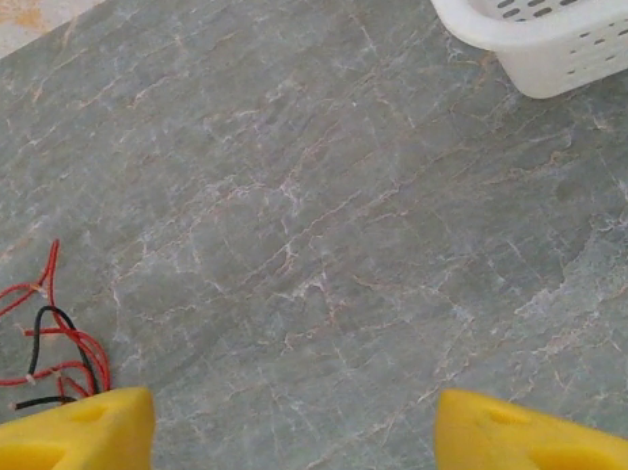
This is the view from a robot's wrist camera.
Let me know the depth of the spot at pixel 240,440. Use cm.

30.6 cm

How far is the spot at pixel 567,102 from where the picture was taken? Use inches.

12.1 in

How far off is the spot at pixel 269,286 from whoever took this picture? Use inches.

13.2 in

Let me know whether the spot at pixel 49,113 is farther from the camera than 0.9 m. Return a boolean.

false

